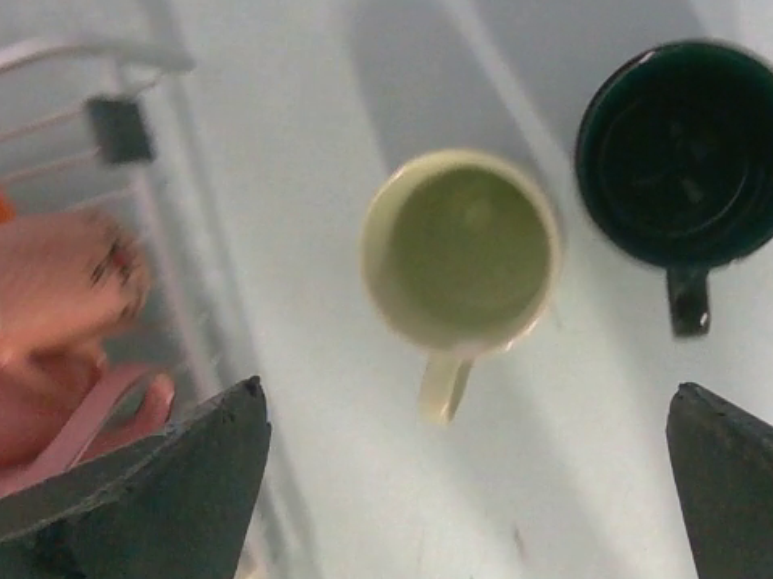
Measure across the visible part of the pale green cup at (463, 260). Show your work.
Real span ~ 8.9 cm
Opposite edges: (416, 157), (504, 349)
Span in the image = sqrt((504 - 416)**2 + (349 - 157)**2) = 211 px
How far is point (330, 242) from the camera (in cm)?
39.3
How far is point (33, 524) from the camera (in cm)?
7.6
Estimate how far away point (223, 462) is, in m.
0.122
